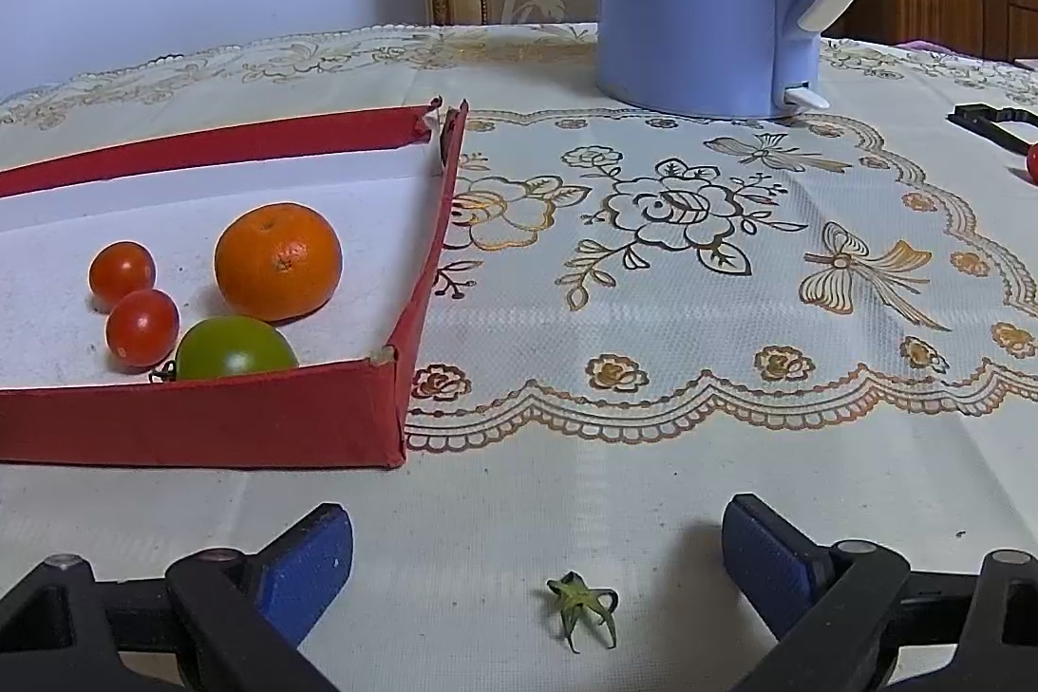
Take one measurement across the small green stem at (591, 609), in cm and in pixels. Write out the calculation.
True span ~ 1.3 cm
Endpoints: (560, 619), (619, 601)
Span in the image = sqrt((619 - 560)**2 + (619 - 601)**2) = 62 px
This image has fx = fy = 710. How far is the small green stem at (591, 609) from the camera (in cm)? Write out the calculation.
Depth = focal length * true span / span in the image = 710 * 1.3 / 62 = 14.9 cm
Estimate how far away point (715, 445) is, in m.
0.19
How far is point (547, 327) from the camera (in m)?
0.23
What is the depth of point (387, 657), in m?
0.14
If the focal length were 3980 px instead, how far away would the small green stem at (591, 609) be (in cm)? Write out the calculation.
Depth = focal length * true span / span in the image = 3980 * 1.3 / 62 = 83.5 cm
